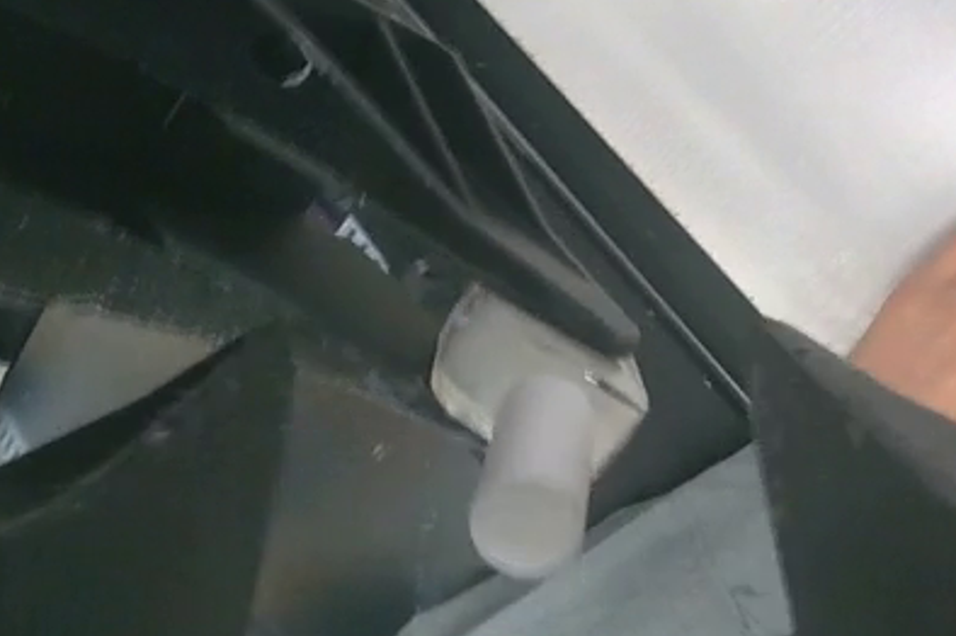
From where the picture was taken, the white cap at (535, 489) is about 13 centimetres away.
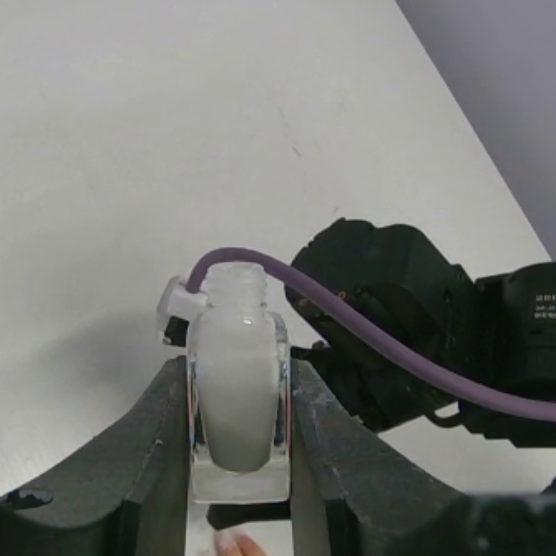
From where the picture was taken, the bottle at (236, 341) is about 12 centimetres away.
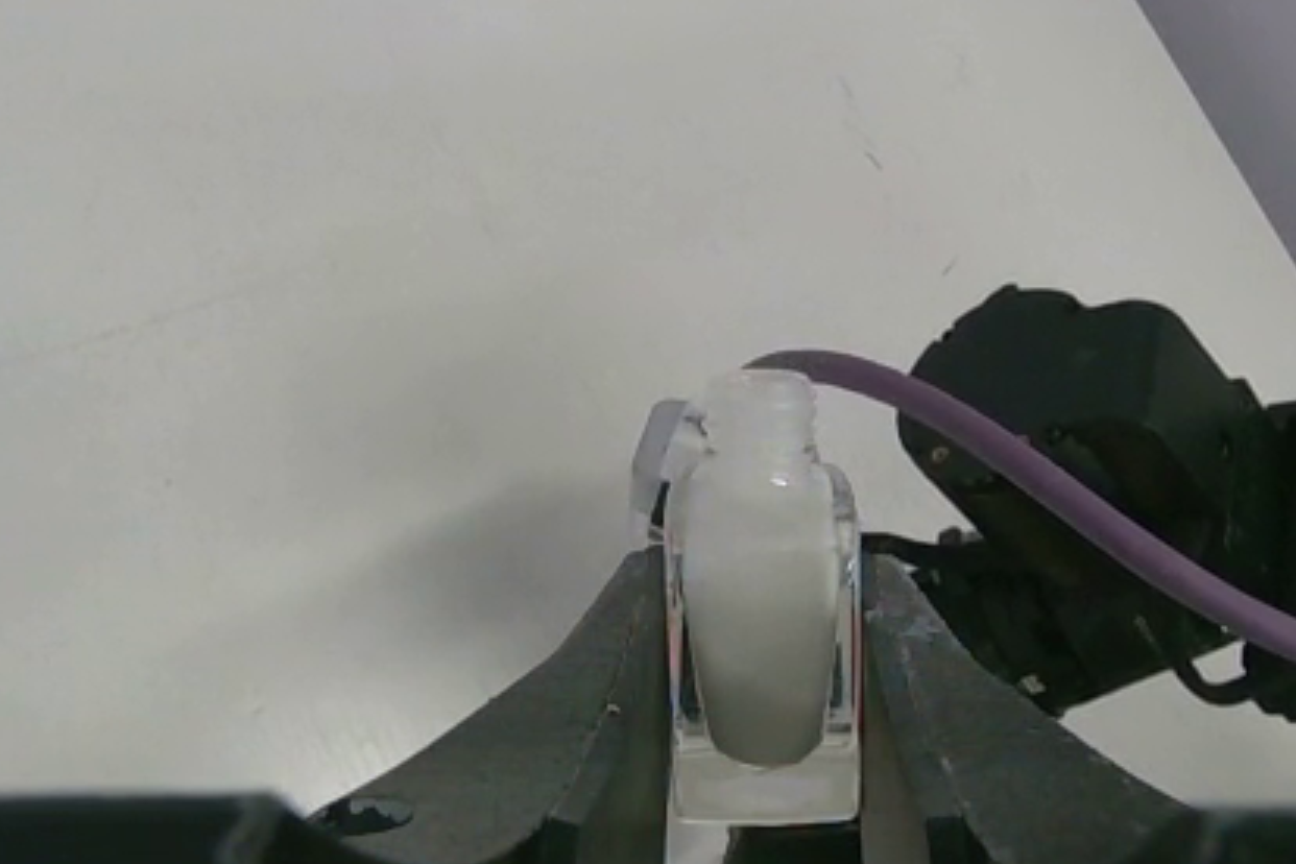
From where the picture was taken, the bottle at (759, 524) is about 12 centimetres away.
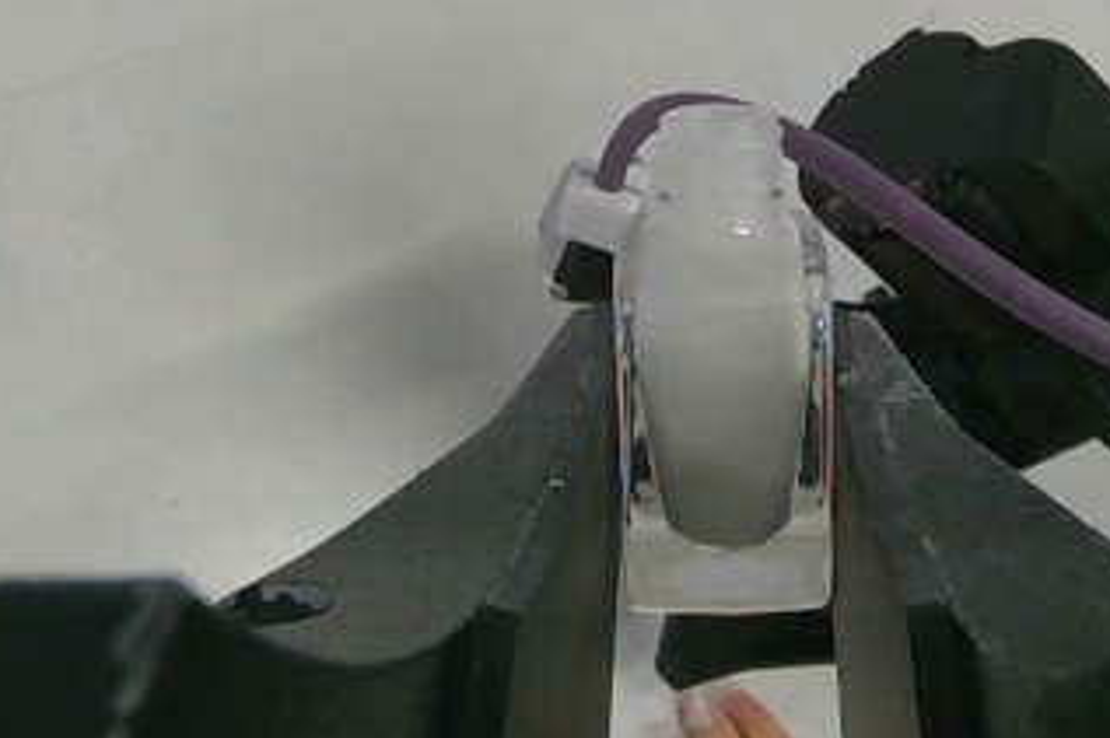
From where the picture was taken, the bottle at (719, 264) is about 12 centimetres away.
